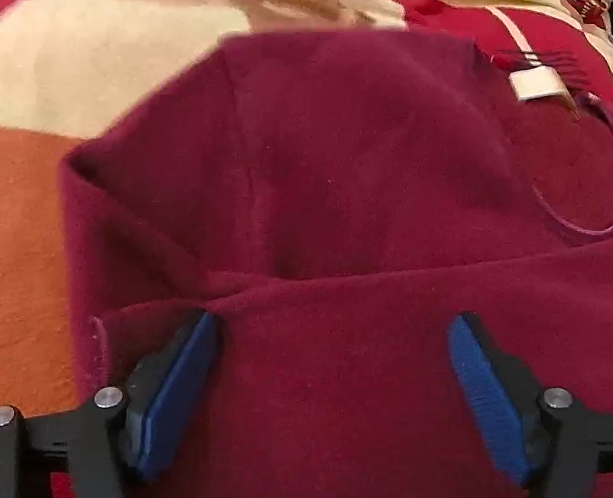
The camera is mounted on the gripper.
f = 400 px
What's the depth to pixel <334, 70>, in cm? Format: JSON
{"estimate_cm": 13.2}
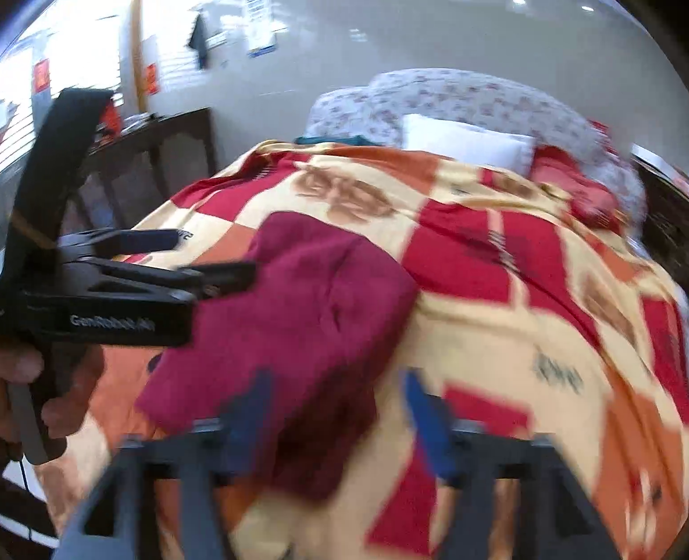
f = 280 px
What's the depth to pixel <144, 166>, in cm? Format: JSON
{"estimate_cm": 174.5}
